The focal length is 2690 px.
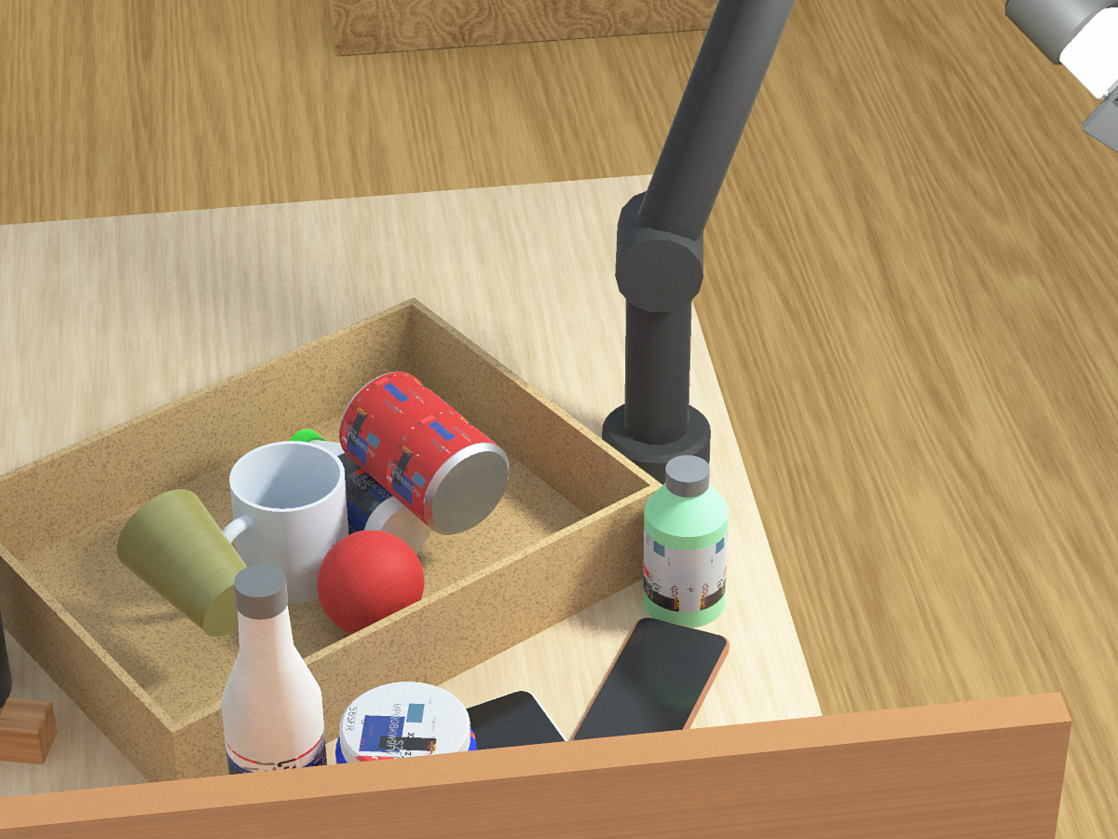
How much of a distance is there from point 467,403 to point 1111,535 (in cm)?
110.1

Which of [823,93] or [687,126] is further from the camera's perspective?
[823,93]

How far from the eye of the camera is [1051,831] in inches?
51.04

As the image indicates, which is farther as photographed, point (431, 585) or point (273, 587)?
point (431, 585)

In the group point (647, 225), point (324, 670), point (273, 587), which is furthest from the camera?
point (647, 225)

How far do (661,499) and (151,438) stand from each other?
38.9 centimetres

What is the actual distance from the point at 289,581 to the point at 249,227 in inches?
19.64

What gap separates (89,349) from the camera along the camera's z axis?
214.4cm

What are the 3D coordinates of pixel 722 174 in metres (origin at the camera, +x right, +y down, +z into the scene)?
(0.113, -0.168, 1.852)

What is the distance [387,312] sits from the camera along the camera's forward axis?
205.0 centimetres

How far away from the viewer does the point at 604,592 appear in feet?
6.205

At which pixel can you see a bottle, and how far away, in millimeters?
(269, 684), 1579 millimeters

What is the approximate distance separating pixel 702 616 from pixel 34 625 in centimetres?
45.7

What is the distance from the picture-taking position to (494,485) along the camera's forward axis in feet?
6.145

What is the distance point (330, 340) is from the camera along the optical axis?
6.636 ft

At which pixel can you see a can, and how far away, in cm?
(424, 452), 184.6 cm

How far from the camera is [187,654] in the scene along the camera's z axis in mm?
1846

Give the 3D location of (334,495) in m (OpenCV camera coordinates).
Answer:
(-0.155, 0.052, 1.857)

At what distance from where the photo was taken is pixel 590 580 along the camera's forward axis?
1.875 m
